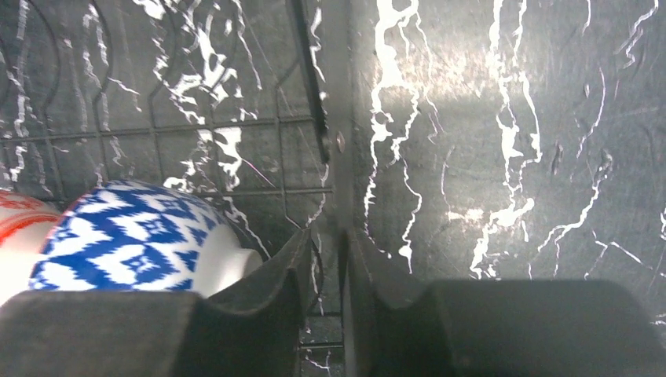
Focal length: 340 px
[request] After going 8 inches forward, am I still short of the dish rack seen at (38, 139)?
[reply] No
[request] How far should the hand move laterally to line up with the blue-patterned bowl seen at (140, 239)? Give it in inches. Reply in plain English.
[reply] Taken left-right from the claw, the blue-patterned bowl seen at (140, 239) is located 2.4 inches to the left.
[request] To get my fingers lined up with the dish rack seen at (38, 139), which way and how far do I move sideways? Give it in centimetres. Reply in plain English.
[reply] In the left-right direction, the dish rack seen at (38, 139) is displaced from the claw by 19.0 centimetres to the left.
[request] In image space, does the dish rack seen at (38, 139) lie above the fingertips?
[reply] Yes.
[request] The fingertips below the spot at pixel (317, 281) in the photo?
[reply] No.
